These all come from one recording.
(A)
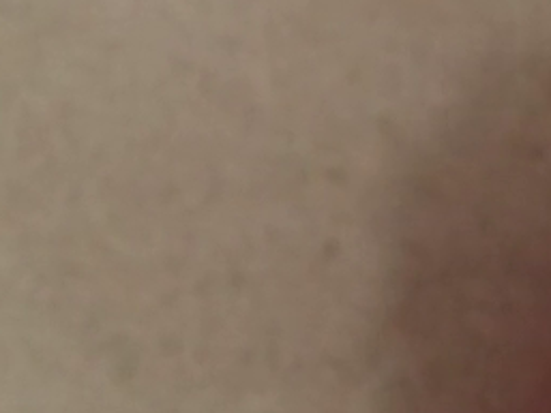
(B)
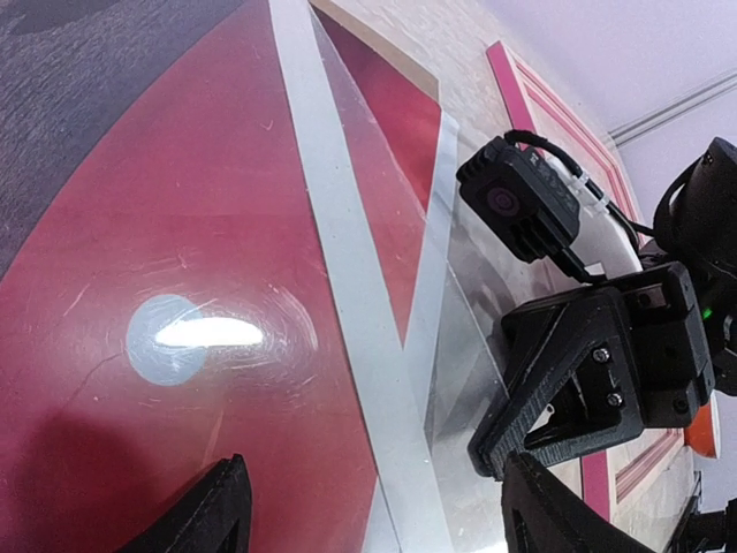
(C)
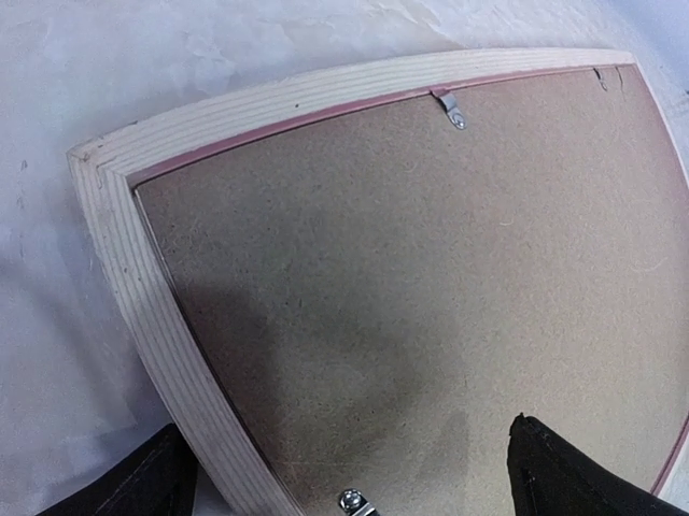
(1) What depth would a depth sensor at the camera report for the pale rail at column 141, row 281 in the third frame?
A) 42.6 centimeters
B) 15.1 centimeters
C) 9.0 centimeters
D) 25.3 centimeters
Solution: C
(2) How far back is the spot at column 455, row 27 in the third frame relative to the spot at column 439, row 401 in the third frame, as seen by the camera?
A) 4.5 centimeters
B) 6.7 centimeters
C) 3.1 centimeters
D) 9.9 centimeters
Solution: A
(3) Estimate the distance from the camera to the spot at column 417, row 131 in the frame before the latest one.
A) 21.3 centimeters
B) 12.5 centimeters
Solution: A
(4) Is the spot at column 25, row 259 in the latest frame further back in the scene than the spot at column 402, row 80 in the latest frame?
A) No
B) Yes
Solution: A
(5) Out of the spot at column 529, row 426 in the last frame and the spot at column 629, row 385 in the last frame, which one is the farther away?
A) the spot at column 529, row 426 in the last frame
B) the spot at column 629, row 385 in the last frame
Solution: B
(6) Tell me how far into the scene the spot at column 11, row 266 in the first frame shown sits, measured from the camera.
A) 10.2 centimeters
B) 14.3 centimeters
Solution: A
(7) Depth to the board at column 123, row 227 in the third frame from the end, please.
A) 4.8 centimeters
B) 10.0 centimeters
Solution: B
